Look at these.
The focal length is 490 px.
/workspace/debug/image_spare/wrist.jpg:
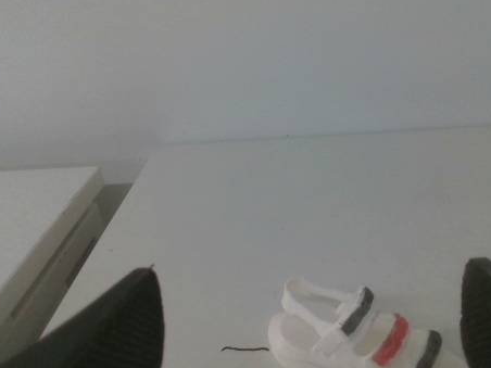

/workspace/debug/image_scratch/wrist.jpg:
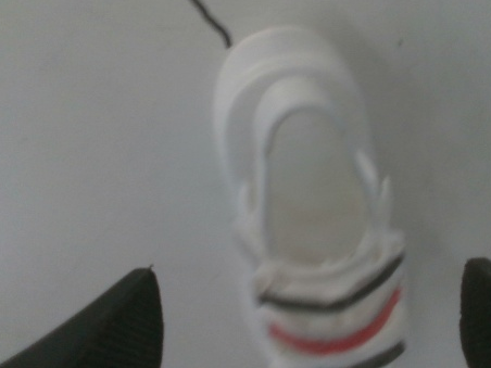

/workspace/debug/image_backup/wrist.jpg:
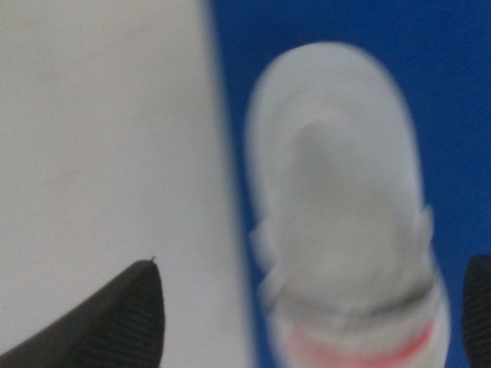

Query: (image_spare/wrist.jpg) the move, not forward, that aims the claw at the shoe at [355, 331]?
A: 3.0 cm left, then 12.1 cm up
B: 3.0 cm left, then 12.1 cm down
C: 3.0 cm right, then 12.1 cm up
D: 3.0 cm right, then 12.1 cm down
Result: D
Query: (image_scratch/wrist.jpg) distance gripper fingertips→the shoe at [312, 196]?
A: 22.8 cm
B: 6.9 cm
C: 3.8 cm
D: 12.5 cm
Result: C
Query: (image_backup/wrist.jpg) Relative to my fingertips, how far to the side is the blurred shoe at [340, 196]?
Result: 1.0 cm right
